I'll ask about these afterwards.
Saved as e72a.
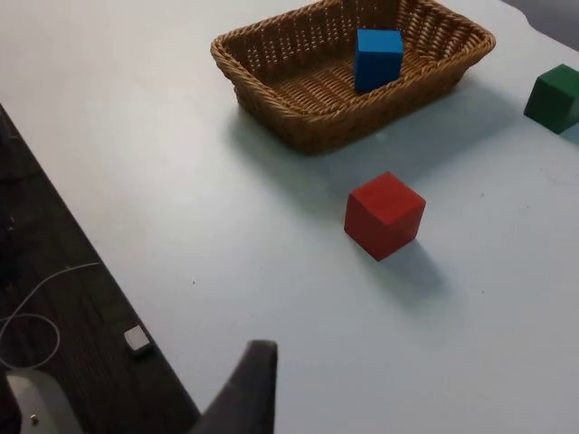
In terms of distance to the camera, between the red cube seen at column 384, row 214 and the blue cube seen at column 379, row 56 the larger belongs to the blue cube.
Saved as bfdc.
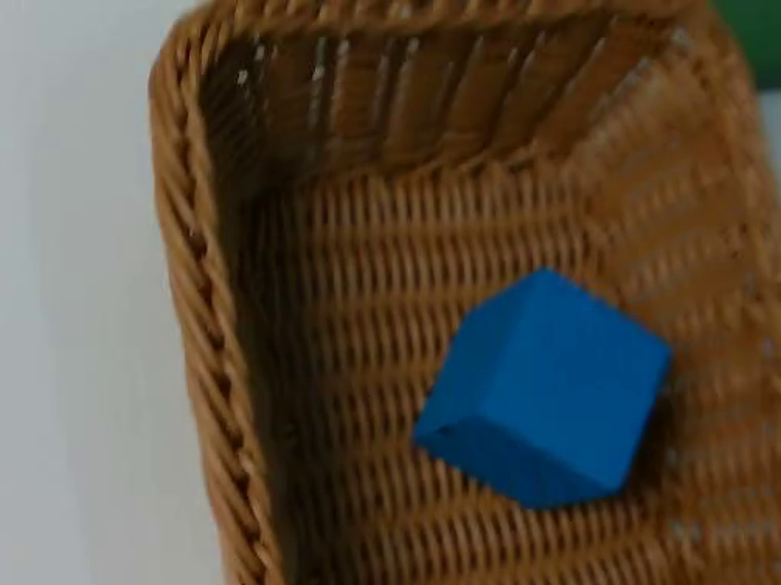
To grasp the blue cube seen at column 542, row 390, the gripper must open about 7.2 cm.
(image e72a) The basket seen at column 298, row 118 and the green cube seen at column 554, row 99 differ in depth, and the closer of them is the basket.
